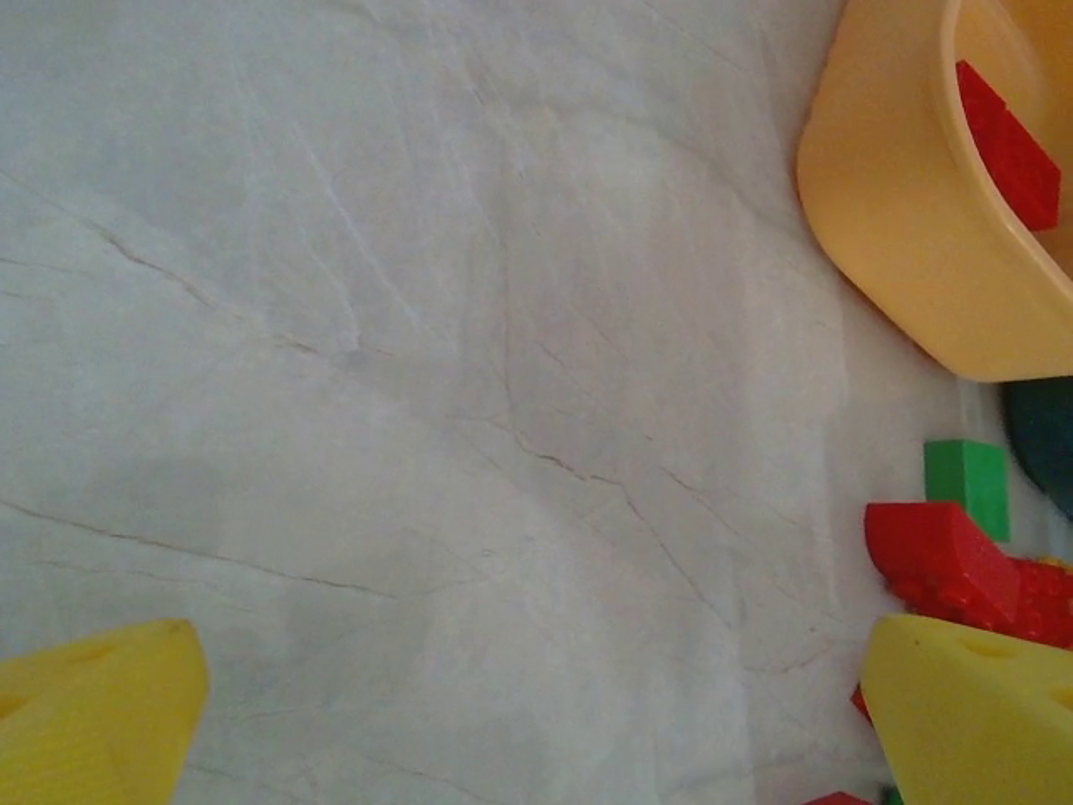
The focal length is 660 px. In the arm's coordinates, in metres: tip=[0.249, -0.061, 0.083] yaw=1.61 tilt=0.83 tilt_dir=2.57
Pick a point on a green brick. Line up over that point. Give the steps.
Green brick: at (963, 470)
Where the gripper would land: (373, 611)
Offset right in the picture ≈ 0.225 m
Offset up in the picture ≈ 0.040 m
Picture right, in the arm's axes = (cos(yaw), sin(yaw)) = (cos(1.61), sin(1.61)) = (-0.039, 0.999)
Picture up, in the arm's axes = (-sin(yaw), cos(yaw)) = (-0.999, -0.039)
Move = offset right * picture right + offset up * picture up = 0.225 * (-0.039, 0.999) + 0.040 * (-0.999, -0.039) = (-0.049, 0.223) m
Target = tip + move = (0.249, -0.061) + (-0.049, 0.223) = (0.200, 0.162) m
Distance to move = sqrt((-0.049)^2 + 0.223^2) = 0.228 m
Lined up before the move (within 0.02 m)? 0.228 >= 0.02, so no
